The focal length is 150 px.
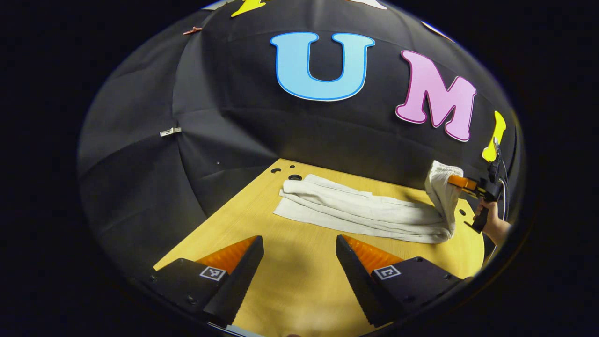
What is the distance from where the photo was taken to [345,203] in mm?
446

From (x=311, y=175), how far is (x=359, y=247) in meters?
0.457

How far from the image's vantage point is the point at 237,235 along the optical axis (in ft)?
1.071

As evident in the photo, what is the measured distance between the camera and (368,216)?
405 mm

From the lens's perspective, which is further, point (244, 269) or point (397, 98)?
point (397, 98)

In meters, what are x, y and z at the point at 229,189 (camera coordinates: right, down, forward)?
(-0.345, 0.108, 0.681)

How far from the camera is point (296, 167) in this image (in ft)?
2.068

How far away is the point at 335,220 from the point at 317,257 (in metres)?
0.140

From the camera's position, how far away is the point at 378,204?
447 mm

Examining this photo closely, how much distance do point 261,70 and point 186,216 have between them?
0.780 m

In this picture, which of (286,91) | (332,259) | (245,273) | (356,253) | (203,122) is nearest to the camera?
(245,273)

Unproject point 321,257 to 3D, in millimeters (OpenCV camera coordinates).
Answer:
(54, 232, 293)

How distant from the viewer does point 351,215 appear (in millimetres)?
408

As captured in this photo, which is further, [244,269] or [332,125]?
[332,125]

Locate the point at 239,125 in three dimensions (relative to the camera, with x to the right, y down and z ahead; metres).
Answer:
(-0.252, -0.219, 0.581)

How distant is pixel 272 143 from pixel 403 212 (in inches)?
23.66

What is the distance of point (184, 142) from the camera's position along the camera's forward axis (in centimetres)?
49.5

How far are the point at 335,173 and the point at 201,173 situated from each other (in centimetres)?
60.6

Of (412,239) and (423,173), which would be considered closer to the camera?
(412,239)

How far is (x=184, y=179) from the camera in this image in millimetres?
533

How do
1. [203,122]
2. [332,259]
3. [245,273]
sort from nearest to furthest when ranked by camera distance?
[245,273], [332,259], [203,122]

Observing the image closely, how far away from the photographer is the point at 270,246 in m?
0.312

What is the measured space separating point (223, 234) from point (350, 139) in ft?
1.691
